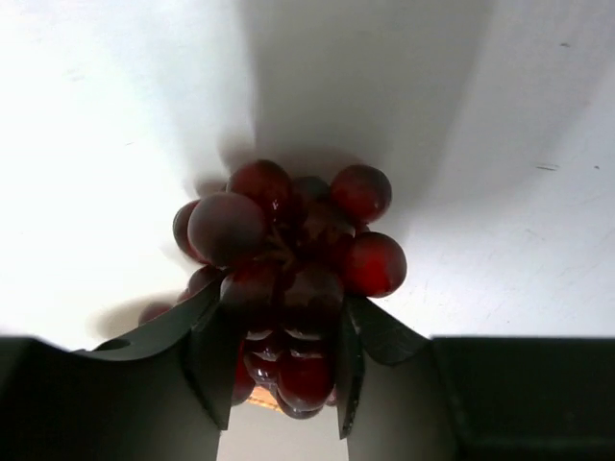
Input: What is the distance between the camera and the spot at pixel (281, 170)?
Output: approximately 12.5 centimetres
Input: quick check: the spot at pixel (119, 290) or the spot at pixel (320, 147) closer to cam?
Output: the spot at pixel (320, 147)
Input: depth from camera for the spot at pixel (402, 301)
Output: approximately 22.4 centimetres
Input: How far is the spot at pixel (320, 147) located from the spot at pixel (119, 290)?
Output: approximately 19.5 centimetres
